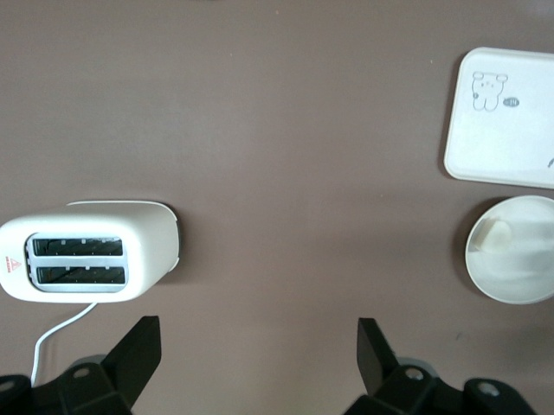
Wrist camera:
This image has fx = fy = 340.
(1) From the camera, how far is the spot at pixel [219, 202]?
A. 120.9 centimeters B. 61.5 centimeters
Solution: B
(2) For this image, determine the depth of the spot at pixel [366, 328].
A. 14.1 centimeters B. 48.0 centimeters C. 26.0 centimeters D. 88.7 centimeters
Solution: A
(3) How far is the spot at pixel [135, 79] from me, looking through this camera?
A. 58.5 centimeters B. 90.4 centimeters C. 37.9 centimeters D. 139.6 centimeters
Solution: A
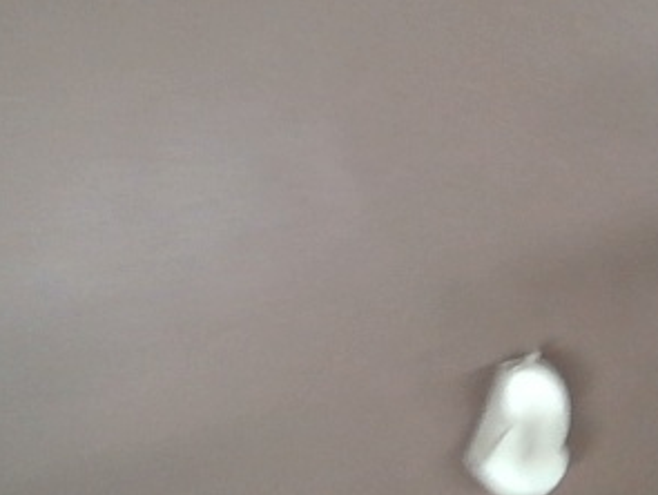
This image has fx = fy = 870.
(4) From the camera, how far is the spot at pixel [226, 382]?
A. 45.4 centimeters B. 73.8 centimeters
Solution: A
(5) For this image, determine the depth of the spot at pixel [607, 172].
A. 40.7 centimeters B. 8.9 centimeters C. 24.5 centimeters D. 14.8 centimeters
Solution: A
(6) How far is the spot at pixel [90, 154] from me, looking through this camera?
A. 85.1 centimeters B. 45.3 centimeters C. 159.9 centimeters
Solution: B
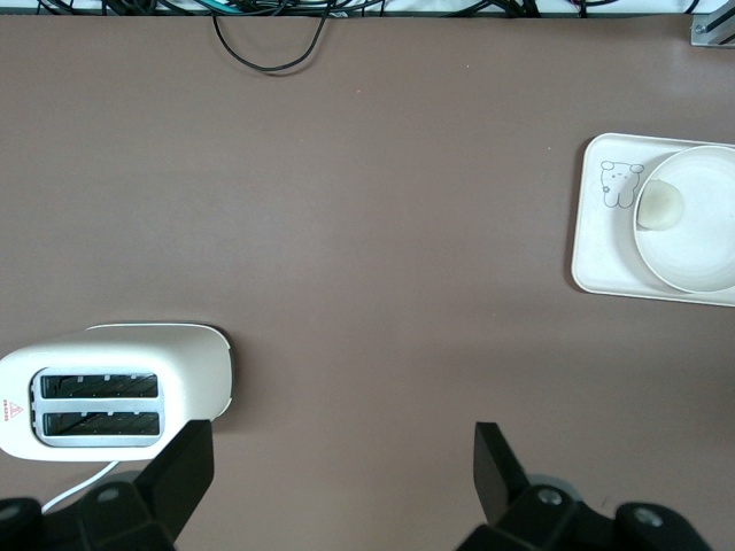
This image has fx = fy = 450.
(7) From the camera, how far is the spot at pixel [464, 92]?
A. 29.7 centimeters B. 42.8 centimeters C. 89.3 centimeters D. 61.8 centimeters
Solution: D
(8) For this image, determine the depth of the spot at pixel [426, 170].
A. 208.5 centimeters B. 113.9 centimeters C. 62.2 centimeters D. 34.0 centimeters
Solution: C
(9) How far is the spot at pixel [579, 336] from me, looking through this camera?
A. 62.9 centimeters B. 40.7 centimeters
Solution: A
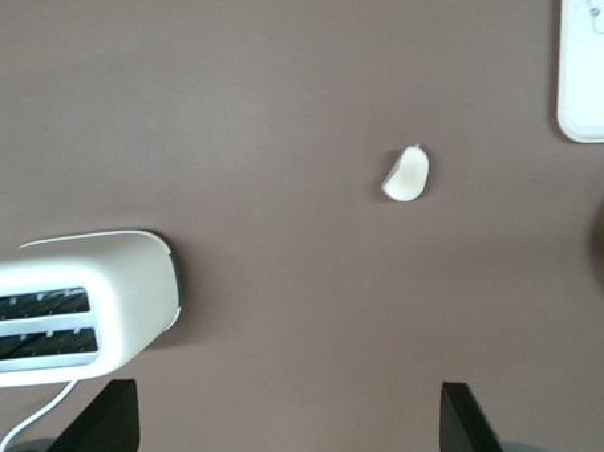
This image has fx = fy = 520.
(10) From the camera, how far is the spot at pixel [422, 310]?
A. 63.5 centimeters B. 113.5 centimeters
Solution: A
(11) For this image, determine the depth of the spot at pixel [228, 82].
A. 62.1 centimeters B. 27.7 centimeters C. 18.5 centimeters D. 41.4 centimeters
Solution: A
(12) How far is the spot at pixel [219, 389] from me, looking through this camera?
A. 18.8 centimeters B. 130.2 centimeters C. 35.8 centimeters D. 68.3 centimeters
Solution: D
